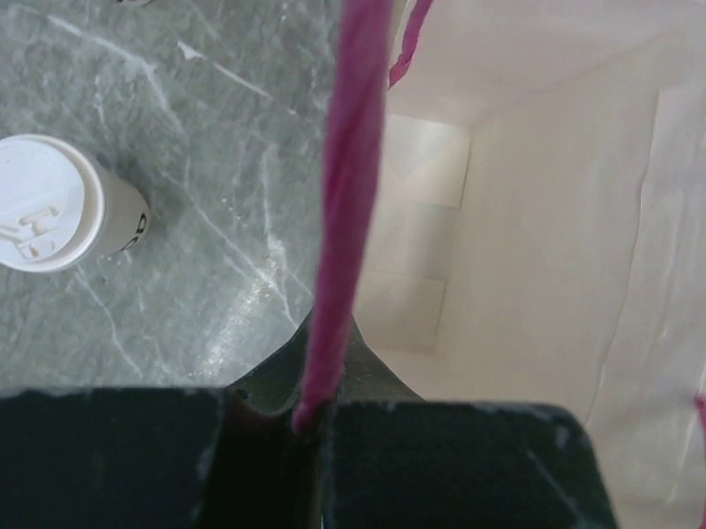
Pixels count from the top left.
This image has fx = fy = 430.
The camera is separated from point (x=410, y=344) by 36.0 centimetres.
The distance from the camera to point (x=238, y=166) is 39.2 centimetres.
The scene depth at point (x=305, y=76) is 39.3 centimetres.
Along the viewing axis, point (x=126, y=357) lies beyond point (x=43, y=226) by 12.3 centimetres.
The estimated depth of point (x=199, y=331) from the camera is 39.6 centimetres.
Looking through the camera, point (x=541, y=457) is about 3.1 centimetres away.
